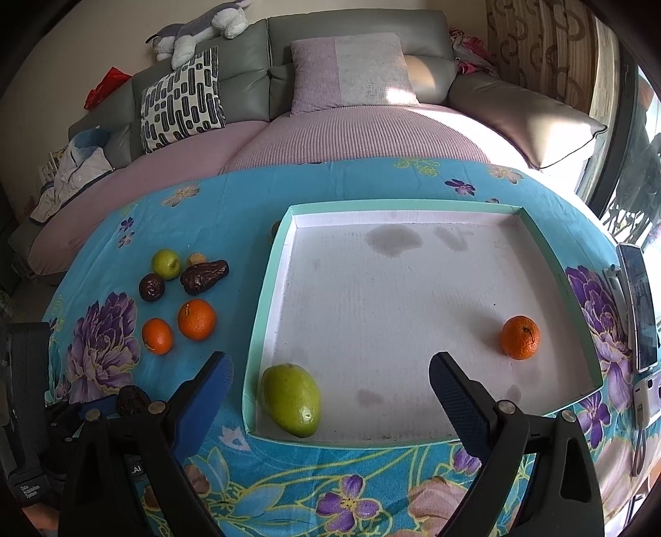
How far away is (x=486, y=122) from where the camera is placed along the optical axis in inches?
20.47

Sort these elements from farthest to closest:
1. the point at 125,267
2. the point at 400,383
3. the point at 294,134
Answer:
the point at 294,134, the point at 125,267, the point at 400,383

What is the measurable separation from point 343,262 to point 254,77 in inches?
39.16

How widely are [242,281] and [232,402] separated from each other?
12.4 cm

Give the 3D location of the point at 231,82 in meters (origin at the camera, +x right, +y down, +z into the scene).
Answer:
(-0.396, -0.813, 0.724)

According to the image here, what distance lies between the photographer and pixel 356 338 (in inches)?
7.76

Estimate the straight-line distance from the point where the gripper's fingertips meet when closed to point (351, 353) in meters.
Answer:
0.065

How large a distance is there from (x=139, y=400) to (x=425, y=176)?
1.466 feet

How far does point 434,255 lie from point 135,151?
4.626 ft

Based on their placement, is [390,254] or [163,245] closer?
[390,254]

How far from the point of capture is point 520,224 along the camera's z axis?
9.53 inches

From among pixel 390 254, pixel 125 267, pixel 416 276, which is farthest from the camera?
pixel 125 267

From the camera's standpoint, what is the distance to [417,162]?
37.2cm

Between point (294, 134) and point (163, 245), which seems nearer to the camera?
point (163, 245)

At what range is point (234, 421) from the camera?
16.4 centimetres

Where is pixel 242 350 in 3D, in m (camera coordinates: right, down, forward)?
(-0.074, 0.057, 0.202)

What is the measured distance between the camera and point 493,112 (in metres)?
0.488

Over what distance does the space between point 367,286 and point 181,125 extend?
3.043ft

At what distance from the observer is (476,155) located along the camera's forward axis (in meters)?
0.419

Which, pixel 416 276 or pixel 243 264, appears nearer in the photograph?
pixel 416 276

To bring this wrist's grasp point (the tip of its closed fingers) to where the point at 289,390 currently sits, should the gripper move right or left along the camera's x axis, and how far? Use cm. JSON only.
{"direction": "left", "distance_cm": 2.6}

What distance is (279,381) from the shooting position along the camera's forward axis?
150 mm

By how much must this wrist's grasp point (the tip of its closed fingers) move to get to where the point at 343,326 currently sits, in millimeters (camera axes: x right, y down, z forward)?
(11, -2, 76)

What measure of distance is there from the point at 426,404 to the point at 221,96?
3.664 ft

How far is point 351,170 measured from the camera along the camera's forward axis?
1.209ft

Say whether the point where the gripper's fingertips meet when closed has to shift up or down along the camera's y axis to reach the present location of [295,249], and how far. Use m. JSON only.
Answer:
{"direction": "up", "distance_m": 0.074}

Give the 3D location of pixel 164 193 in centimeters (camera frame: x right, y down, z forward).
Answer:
(-34.3, -18.8, 42.3)
